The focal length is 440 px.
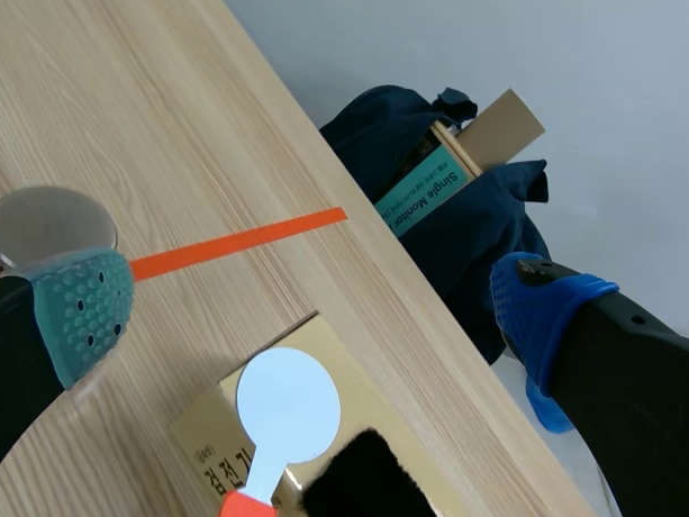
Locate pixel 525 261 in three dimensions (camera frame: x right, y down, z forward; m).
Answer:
(0.043, 0.001, 0.104)

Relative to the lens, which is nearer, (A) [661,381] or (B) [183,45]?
(A) [661,381]

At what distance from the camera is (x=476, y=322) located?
0.67 meters

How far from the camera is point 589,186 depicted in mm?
1004

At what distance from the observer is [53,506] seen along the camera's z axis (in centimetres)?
27.0

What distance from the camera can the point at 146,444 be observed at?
0.32 metres

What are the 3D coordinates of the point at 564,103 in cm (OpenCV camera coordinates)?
(47.5, -33.4, 93.1)

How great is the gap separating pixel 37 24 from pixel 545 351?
0.58m

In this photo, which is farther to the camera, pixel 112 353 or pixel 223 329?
pixel 223 329

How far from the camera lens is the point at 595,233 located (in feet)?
3.48

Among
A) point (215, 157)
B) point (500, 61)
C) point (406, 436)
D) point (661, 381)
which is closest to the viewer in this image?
point (661, 381)

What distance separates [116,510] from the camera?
0.28 meters

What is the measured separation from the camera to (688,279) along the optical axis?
1.08m

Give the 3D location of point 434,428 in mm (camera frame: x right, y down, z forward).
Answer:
(96, 183, 469)

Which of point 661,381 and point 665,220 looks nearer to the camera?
point 661,381

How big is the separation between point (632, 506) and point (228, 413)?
0.733 feet

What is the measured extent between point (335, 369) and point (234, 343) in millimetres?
130

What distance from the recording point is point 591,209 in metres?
1.03

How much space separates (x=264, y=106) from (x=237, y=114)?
2.14 inches

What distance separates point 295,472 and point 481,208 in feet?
1.45

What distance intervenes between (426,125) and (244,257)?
1.094 feet

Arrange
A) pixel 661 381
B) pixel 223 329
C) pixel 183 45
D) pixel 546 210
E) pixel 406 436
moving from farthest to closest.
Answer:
pixel 546 210, pixel 183 45, pixel 223 329, pixel 406 436, pixel 661 381

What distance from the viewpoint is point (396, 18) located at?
907 mm
